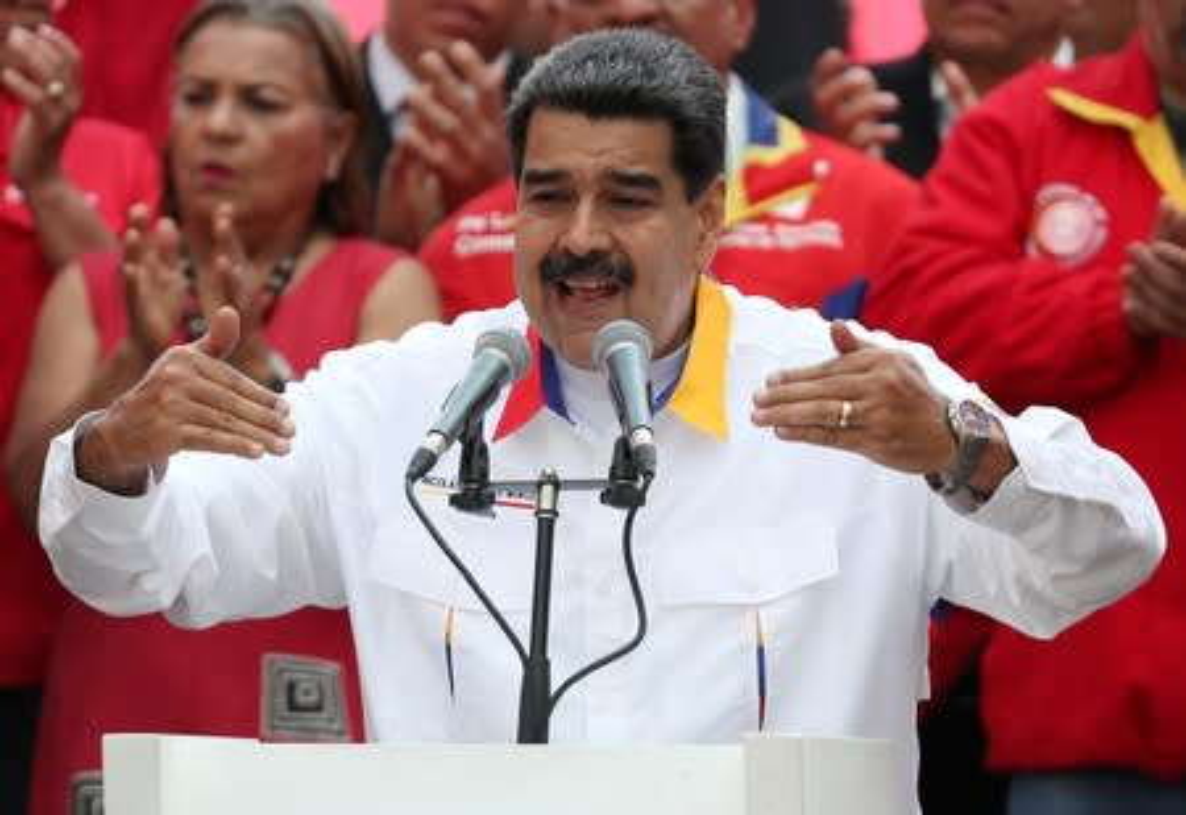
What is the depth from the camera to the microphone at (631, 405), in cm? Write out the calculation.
Edges: (632, 320), (638, 475)
Real span across the view: about 20.3 cm
Span in pixels = sqrt((638 - 632)^2 + (475 - 320)^2) = 155 px
Focal length: about 6500 px
Distance = focal length * real span / span in pixels = 6500 * 20.3 / 155 = 851.3 cm
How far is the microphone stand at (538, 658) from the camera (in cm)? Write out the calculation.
Edges: (555, 474), (535, 743)
Real span across the view: about 34.8 cm
Span in pixels = sqrt((555 - 535)^2 + (743 - 474)^2) = 270 px
Distance = focal length * real span / span in pixels = 6500 * 34.8 / 270 = 837.8 cm
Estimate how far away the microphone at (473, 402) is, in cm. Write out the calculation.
Edges: (525, 339), (405, 473)
Real span across the view: about 23.7 cm
Span in pixels = sqrt((525 - 405)^2 + (473 - 339)^2) = 180 px
Distance = focal length * real span / span in pixels = 6500 * 23.7 / 180 = 855.8 cm
